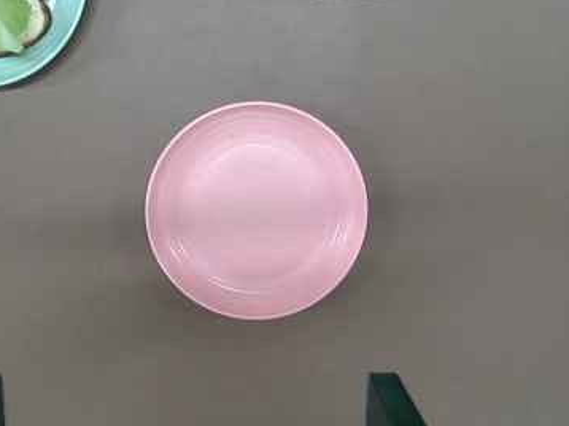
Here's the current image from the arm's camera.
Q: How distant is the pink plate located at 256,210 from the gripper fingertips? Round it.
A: Approx. 0.41 m
